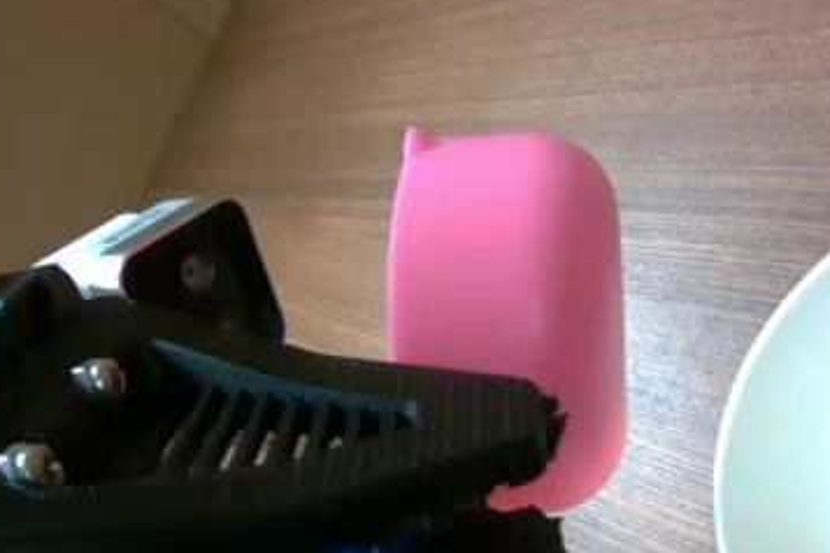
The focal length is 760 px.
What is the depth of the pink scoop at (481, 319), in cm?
12.1
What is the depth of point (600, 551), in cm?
33.0
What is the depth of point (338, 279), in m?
0.52
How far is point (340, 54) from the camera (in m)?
0.61
